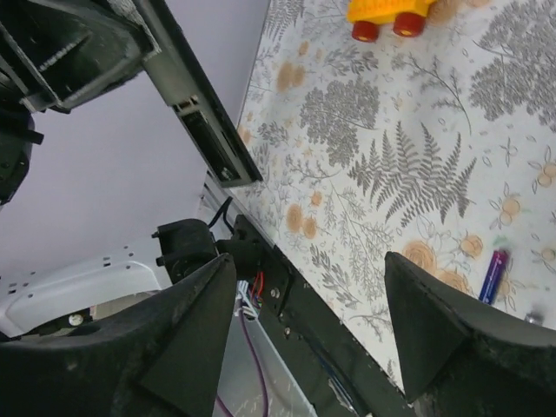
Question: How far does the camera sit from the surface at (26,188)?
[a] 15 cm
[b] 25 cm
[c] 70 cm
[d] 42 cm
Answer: [c] 70 cm

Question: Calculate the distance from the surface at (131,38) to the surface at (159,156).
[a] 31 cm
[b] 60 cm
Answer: [b] 60 cm

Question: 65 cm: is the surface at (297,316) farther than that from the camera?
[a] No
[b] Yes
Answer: [a] No

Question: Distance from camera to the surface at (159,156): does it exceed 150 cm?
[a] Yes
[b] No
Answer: [b] No

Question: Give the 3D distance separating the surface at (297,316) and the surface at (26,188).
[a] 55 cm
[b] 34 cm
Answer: [a] 55 cm

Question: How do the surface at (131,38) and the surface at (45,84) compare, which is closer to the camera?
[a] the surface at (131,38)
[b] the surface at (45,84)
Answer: [a] the surface at (131,38)

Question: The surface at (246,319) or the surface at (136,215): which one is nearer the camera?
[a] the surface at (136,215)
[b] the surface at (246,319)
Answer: [b] the surface at (246,319)

